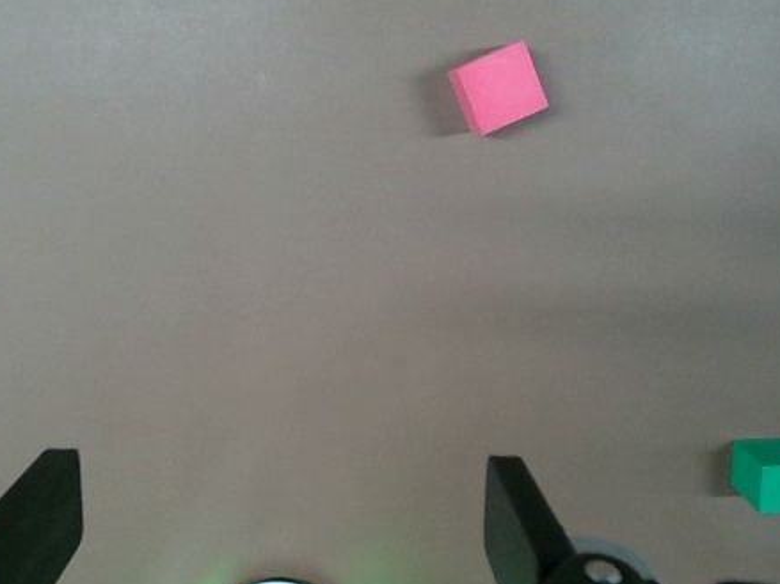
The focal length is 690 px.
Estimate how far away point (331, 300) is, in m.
0.674
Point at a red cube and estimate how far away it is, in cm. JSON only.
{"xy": [498, 91], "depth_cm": 56.9}
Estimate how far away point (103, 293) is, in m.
0.684
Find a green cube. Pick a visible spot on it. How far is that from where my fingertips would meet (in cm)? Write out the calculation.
Where the fingertips would meet: pixel (283, 495), depth ≈ 16.4 cm
Green cube: pixel (770, 473), depth ≈ 63.6 cm
Forward = object depth − fingertip depth = 63.6 − 16.4 = 47.2 cm
Right of the fingertips ≈ 42.3 cm
Down from the fingertips ≈ 16.0 cm
Straight-line distance = √(forward² + right² + down²) = √(47.2² + 42.3² + 16.0²) = 65.4 cm
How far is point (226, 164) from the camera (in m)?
0.653
